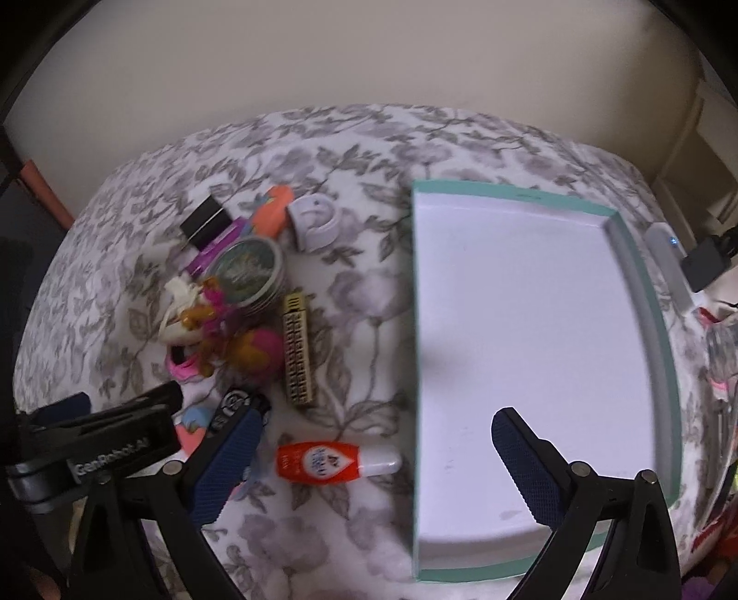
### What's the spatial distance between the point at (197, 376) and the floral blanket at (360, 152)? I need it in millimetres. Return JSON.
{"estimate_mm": 293}

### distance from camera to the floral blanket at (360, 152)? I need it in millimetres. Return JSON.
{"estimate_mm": 292}

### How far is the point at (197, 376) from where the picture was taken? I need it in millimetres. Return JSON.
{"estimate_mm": 199}

